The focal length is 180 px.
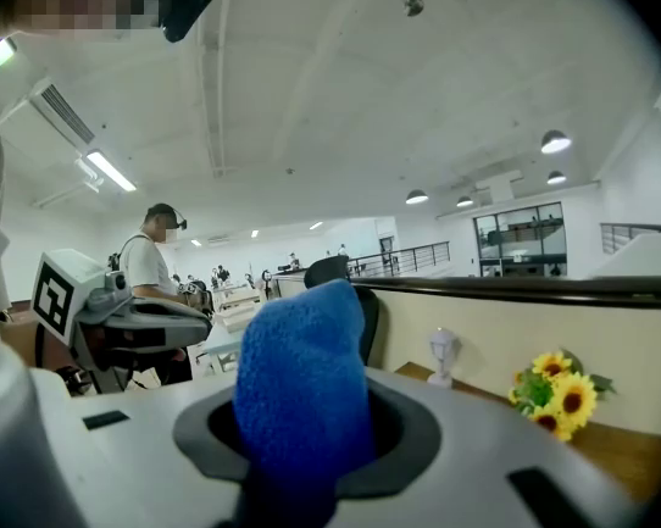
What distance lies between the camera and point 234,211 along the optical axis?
134.40 inches

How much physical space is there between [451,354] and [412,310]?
19.4cm

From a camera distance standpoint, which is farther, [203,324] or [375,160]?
[375,160]

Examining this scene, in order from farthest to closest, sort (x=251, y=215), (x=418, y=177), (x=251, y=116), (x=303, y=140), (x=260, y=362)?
(x=418, y=177)
(x=251, y=215)
(x=303, y=140)
(x=251, y=116)
(x=260, y=362)

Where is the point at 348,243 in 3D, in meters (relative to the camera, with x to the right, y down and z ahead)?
(0.569, -0.661, 5.857)

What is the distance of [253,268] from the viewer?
496.3cm

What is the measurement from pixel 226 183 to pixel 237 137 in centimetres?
105.1

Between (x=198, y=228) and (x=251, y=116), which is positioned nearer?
(x=251, y=116)

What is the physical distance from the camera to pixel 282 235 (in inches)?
207.01

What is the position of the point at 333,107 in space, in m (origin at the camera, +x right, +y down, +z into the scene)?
(0.098, -2.455, 2.418)

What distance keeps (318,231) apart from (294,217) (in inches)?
68.80

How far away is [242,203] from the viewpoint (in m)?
3.444

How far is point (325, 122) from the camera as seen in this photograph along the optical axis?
271.4 centimetres

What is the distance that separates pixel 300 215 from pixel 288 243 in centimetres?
161.9

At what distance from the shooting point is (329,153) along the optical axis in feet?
11.731

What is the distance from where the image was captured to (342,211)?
4.262 meters

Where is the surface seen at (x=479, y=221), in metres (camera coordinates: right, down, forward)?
(5.055, -1.452, 5.320)

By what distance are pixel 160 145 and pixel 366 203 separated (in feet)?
14.297

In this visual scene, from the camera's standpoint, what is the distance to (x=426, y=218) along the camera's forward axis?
234.29 inches

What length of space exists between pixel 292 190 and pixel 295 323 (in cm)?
410.3

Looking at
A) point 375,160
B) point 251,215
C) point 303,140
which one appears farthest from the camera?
point 375,160

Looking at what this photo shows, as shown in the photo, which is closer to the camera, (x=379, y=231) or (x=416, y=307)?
(x=416, y=307)

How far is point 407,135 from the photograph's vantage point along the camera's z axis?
10.546ft
